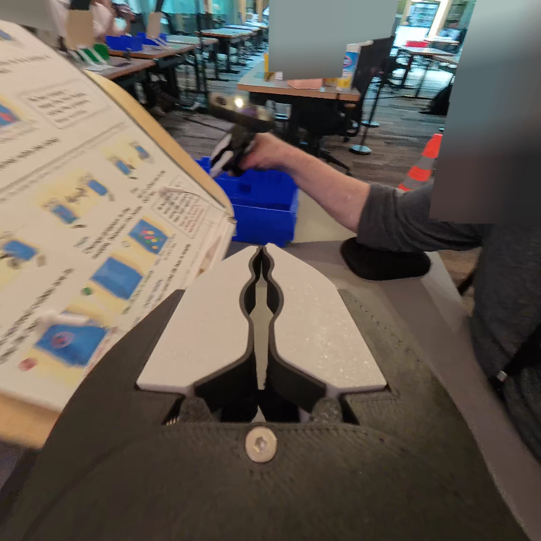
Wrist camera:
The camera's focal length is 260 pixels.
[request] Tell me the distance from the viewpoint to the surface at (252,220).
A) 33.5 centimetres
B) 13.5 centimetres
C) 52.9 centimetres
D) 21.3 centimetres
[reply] C
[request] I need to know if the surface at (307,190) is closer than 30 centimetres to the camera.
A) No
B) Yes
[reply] A
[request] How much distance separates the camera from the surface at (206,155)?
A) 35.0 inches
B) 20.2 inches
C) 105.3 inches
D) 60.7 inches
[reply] C
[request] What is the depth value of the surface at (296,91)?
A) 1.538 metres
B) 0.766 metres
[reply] A
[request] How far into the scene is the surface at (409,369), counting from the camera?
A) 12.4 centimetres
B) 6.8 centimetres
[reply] B
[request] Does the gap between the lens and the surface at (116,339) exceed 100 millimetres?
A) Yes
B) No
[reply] A
